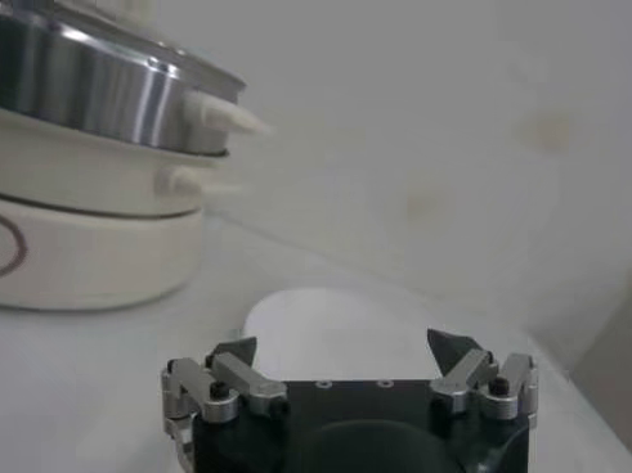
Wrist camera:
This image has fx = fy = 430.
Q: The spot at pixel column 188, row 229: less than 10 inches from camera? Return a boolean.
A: false
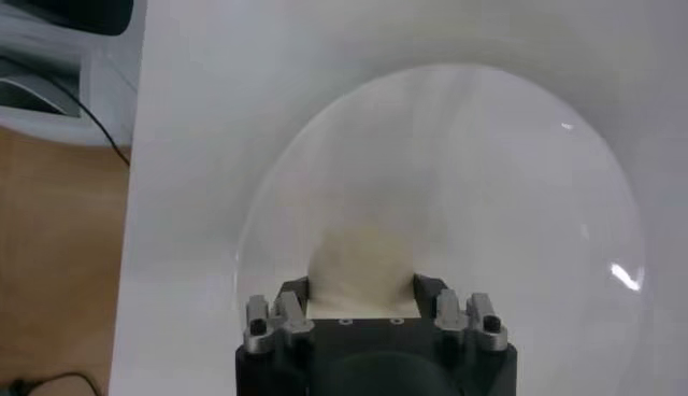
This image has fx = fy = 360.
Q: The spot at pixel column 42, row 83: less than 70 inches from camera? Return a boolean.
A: true
